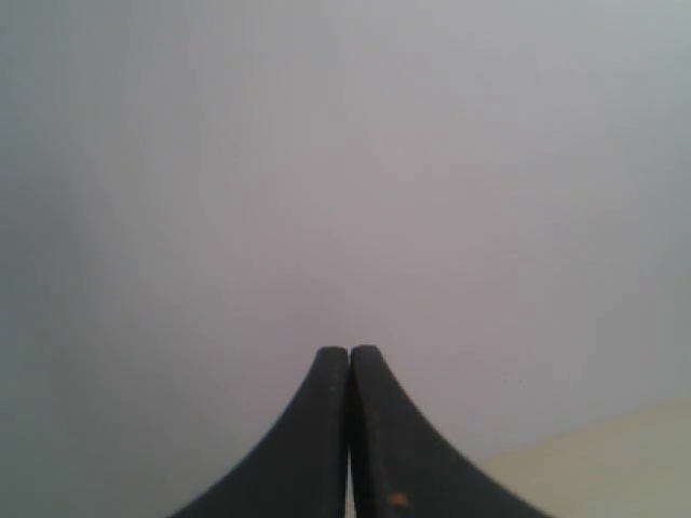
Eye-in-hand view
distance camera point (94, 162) 63.9 cm
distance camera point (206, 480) 76.5 cm
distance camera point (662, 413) 67.8 cm
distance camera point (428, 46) 59.7 cm
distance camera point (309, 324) 70.4 cm
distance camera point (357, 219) 66.4 cm
